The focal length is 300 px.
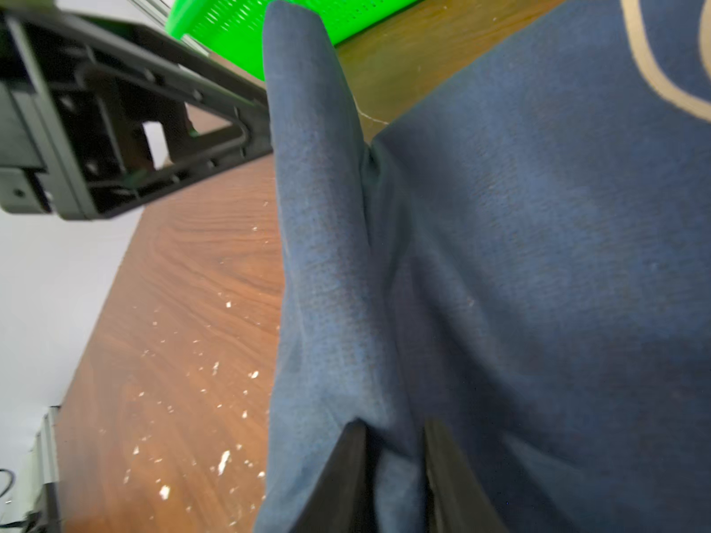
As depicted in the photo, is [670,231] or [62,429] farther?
[62,429]

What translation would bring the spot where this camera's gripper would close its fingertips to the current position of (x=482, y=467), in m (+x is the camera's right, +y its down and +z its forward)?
(0.039, 0.015, 0.007)

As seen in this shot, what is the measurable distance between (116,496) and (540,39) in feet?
1.553

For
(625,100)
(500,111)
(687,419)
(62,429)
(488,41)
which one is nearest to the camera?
(687,419)

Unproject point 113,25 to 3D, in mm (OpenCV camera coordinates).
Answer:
(-114, -106, 148)

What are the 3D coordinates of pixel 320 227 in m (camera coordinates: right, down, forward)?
(-0.012, -0.012, 0.102)

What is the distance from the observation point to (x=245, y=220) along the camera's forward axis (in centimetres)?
29.9

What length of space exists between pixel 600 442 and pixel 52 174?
0.698 feet

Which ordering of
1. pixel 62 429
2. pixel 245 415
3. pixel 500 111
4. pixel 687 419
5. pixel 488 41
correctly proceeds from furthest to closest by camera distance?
pixel 62 429, pixel 245 415, pixel 488 41, pixel 500 111, pixel 687 419

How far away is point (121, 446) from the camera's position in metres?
0.333

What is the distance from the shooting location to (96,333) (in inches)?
21.64

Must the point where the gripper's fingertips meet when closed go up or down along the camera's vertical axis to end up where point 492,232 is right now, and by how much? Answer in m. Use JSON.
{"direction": "up", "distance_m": 0.064}

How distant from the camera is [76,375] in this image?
0.554 meters

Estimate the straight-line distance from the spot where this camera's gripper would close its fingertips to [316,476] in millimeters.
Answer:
23

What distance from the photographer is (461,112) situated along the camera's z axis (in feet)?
0.475

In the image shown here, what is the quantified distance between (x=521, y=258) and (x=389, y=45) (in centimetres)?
19.5

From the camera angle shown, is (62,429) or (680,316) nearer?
(680,316)

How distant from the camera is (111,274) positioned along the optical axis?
61.5cm

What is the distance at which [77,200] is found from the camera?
0.417ft

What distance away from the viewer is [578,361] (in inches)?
3.79

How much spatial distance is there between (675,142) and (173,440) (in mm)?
360

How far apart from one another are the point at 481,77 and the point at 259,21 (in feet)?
0.789

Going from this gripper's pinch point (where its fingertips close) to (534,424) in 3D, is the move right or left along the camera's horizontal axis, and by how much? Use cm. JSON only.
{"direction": "right", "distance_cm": 5.6}

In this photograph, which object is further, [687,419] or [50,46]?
[50,46]

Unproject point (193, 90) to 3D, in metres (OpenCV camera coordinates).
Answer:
(-0.069, -0.071, 0.133)

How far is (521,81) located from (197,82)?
0.141 metres

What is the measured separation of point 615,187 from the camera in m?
0.098
